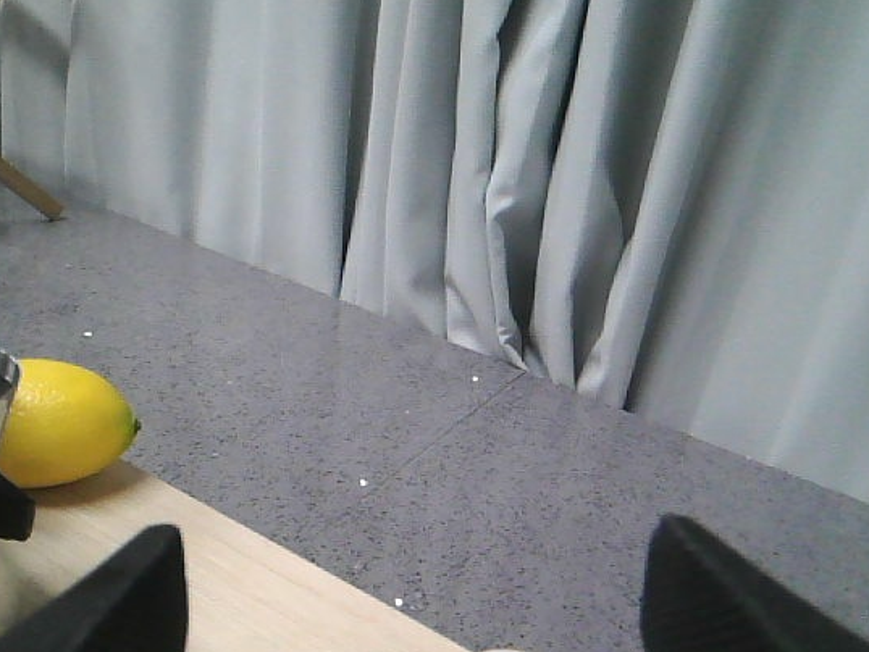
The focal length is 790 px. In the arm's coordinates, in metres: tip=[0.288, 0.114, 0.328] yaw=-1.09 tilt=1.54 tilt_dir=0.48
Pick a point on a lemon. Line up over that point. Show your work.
Lemon: at (71, 422)
Where the gripper would land: below the picture
Offset right in the picture ~ -0.157 m
Offset up in the picture ~ 0.251 m
Picture right, in the arm's axes = (cos(yaw), sin(yaw)) = (cos(-1.09), sin(-1.09)) = (0.462, -0.887)
Picture up, in the arm's axes = (-sin(yaw), cos(yaw)) = (0.887, 0.462)
Move = offset right * picture right + offset up * picture up = -0.157 * (0.462, -0.887) + 0.251 * (0.887, 0.462) = (0.150, 0.255) m
Goal = tip + move = (0.288, 0.114) + (0.150, 0.255) = (0.438, 0.369) m
Distance to move = sqrt(0.150**2 + 0.255**2) = 0.296 m
Already lined up (within 0.02 m)? 0.296 >= 0.02, so no
